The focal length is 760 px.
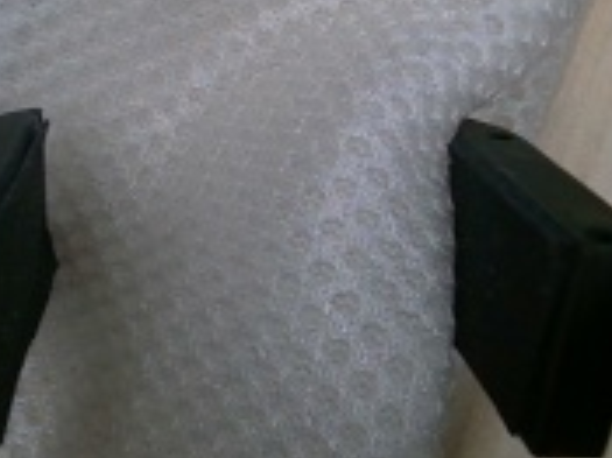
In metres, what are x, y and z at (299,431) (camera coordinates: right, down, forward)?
(-0.001, 0.024, 0.094)

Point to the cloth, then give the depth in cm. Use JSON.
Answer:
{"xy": [194, 103], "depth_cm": 10.2}

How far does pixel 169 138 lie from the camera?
101 mm

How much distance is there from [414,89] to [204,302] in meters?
0.04

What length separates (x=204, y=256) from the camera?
99 mm

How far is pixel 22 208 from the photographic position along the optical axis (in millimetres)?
84

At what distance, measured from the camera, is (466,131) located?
9.7cm

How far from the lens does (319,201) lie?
9.6 centimetres

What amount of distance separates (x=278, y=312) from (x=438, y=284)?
2.0 cm

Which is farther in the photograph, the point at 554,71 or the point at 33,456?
the point at 554,71

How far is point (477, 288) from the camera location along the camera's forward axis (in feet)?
0.30

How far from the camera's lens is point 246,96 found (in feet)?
0.33

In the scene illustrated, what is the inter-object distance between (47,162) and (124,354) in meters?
0.03

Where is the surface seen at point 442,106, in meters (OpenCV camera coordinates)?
(0.016, -0.015, 0.098)

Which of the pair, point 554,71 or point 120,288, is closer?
point 120,288

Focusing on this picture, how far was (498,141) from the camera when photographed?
95mm

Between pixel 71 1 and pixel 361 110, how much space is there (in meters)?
0.04
